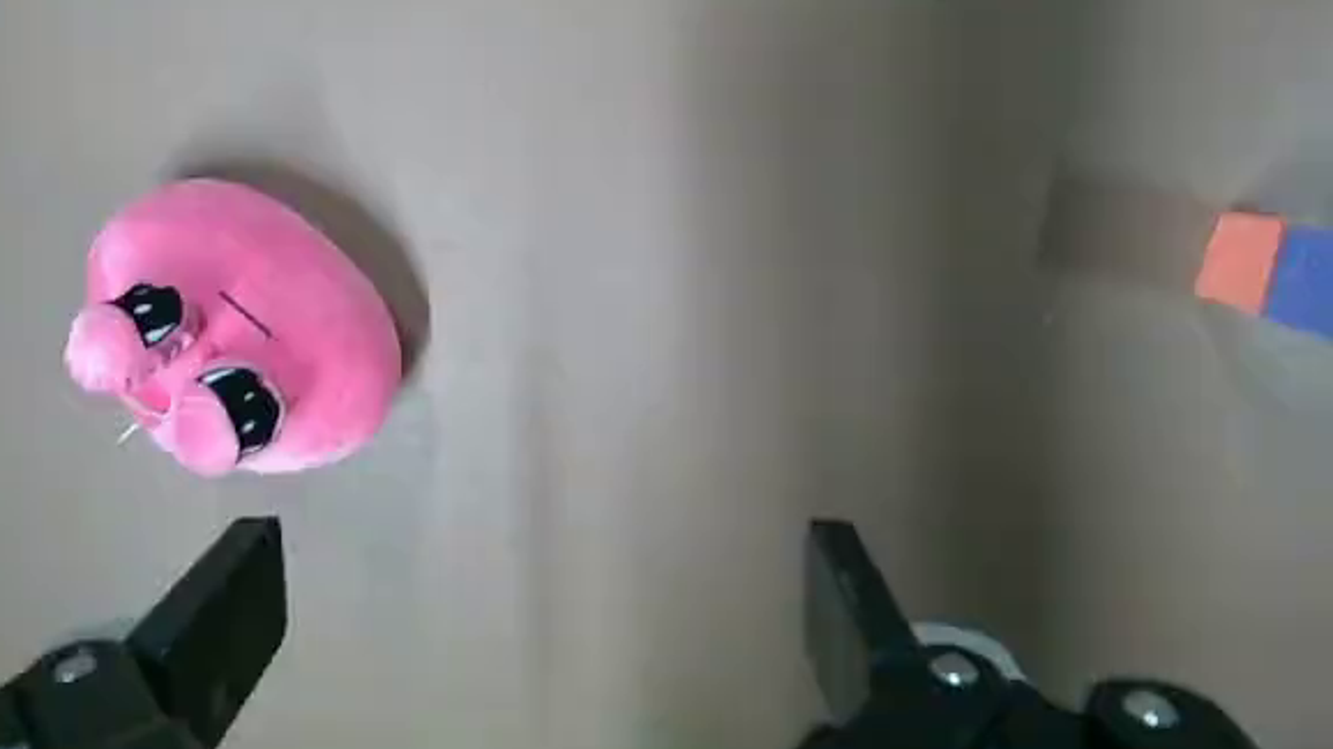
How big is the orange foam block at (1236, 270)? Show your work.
Physical size ≈ 6.0 cm
Edge pixels: (1227, 302), (1254, 213)
Apparent size = √((1254 − 1227)² + (302 − 213)²) = 93 px
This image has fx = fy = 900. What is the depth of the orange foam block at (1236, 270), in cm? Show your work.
Depth = focal length × physical size / apparent size = 900 × 6.0 / 93 = 58.1 cm
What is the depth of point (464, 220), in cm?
60.0
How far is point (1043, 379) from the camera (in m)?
0.625
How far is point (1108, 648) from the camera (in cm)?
66.0
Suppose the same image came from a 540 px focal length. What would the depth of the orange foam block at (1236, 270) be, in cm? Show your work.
Depth = focal length × physical size / apparent size = 540 × 6.0 / 93 = 34.8 cm
